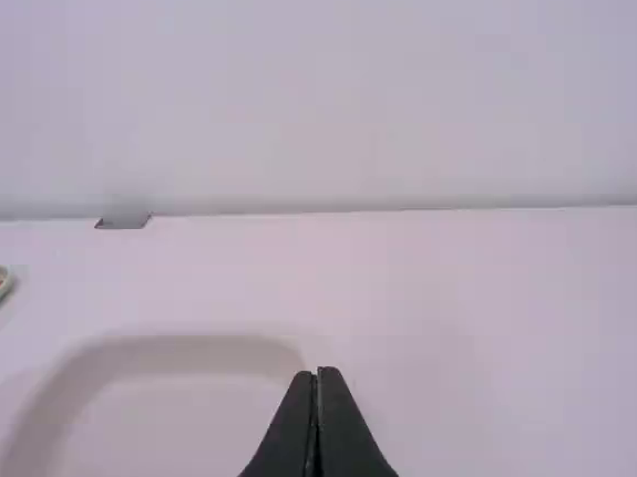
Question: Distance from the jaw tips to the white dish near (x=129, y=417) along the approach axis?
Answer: 15.0 cm.

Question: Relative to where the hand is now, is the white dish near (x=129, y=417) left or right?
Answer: Left.

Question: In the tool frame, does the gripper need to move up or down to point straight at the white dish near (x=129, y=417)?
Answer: Down.

